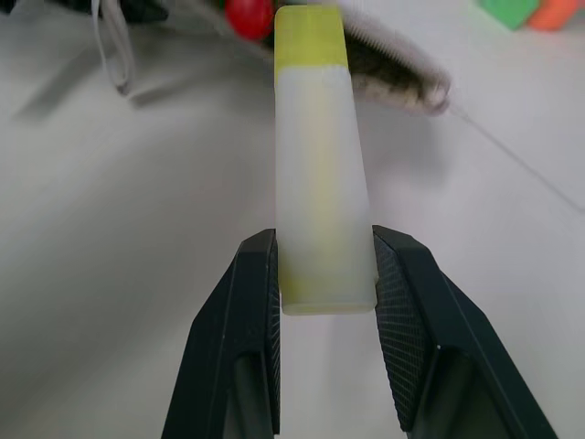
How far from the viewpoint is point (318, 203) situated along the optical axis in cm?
9.1

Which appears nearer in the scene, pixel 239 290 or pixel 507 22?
pixel 239 290

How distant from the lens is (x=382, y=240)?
0.082m

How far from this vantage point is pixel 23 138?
0.632 feet

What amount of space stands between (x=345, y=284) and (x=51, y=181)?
173 millimetres

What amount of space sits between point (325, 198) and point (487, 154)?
21.9 centimetres

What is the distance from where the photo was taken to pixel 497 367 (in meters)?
0.057

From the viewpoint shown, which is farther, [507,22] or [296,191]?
[507,22]

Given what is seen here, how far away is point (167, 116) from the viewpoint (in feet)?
0.707

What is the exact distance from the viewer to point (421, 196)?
0.225m

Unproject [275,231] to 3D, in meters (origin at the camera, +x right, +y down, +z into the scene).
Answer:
(-0.003, 0.003, 0.091)

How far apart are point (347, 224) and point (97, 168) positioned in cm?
16.0

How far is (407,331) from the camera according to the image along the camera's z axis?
0.219ft

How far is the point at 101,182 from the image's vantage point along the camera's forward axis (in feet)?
0.624

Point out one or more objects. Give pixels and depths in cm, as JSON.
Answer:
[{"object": "highlighter", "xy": [316, 165], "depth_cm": 9.6}]

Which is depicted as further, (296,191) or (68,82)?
(68,82)

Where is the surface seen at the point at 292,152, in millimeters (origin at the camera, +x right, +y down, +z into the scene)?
(1, -18, 98)

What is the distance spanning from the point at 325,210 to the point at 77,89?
19.7 centimetres
